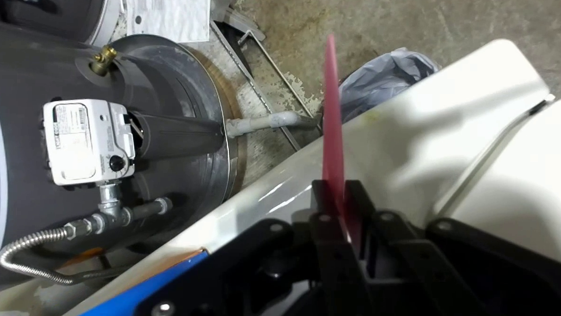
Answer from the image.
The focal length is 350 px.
the surface at x=227, y=159 distance to camera = 82 cm.
depth of the surface at x=196, y=308 = 8 cm.
the surface at x=170, y=174 observed depth = 73 cm.
the surface at x=99, y=122 camera range = 48 cm.
camera-to-surface at x=122, y=276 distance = 32 cm.
